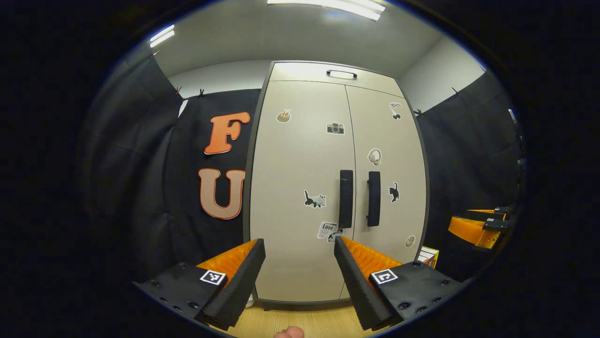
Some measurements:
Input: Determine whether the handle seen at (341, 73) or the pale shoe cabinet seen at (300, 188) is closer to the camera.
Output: pale shoe cabinet
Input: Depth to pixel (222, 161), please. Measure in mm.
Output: 797
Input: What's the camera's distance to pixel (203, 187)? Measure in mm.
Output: 749
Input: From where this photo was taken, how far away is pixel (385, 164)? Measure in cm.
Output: 35
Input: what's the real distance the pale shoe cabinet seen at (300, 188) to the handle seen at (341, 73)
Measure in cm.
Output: 48
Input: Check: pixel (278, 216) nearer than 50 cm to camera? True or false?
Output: true
